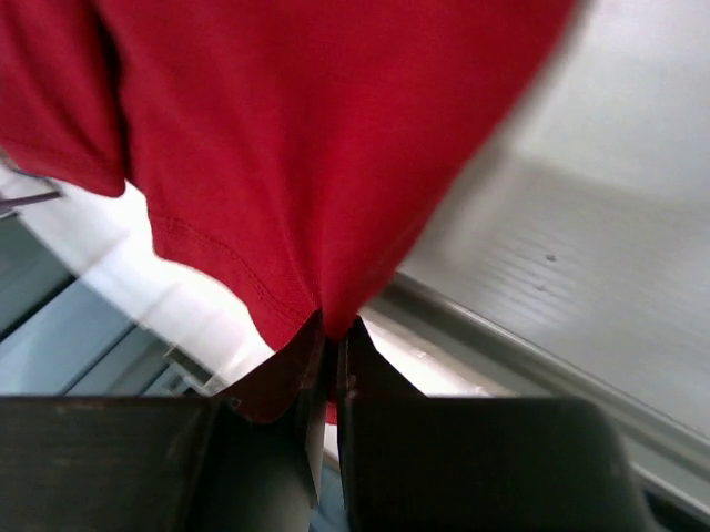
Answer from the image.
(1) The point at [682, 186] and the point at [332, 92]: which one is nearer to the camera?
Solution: the point at [682, 186]
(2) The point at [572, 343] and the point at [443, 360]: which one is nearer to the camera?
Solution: the point at [572, 343]
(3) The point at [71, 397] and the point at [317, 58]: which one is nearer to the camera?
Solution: the point at [71, 397]
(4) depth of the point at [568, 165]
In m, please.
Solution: about 0.090 meters
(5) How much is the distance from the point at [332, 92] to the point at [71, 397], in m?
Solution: about 0.094 meters
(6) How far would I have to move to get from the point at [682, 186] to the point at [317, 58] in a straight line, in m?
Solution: about 0.082 meters
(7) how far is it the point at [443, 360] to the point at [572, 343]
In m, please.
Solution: about 0.065 meters
